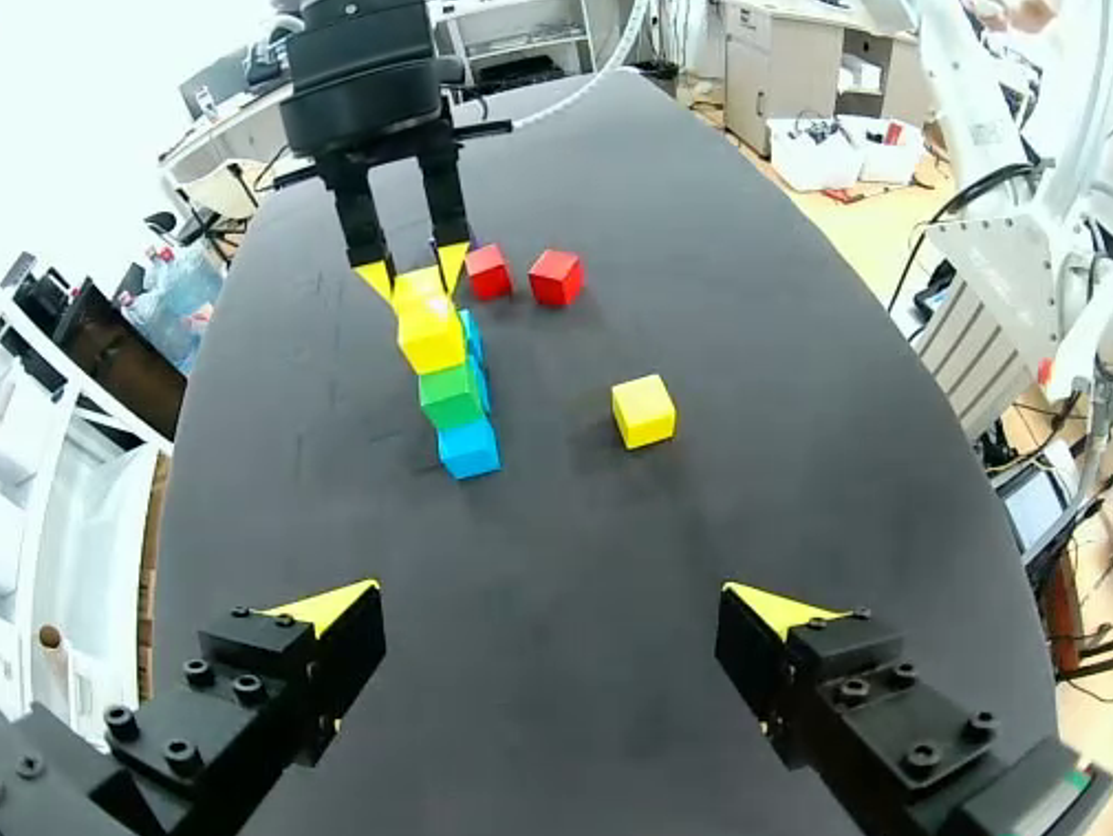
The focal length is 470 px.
Query: After rotating this photo by 180 degrees, is the yellow cube near 646,415 to the left or right of the green cube near 450,398? Return JSON.
Result: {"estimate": "left"}
Query: From the camera's viewpoint, should the yellow cube near 646,415 be moved right or left to close the sideways gap to the green cube near 450,398? Return JSON.
Result: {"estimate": "left"}
